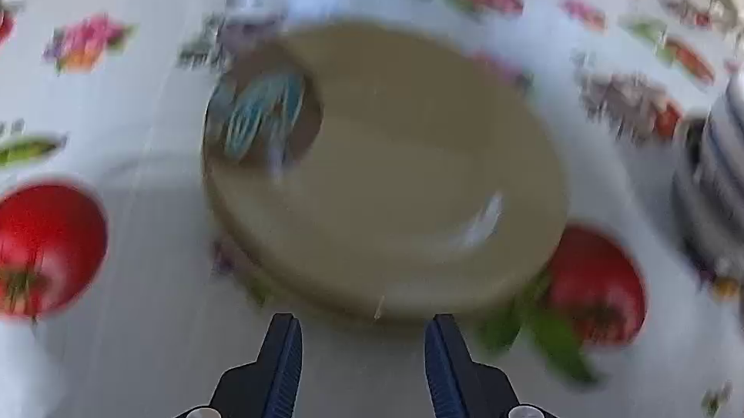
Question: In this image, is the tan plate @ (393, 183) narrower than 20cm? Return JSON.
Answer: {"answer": true}

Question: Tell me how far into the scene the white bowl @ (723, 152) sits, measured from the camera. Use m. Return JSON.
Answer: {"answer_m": 0.184}

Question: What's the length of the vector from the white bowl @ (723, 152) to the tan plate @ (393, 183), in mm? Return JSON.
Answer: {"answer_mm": 169}

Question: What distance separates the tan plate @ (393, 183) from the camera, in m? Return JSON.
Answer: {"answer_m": 0.183}

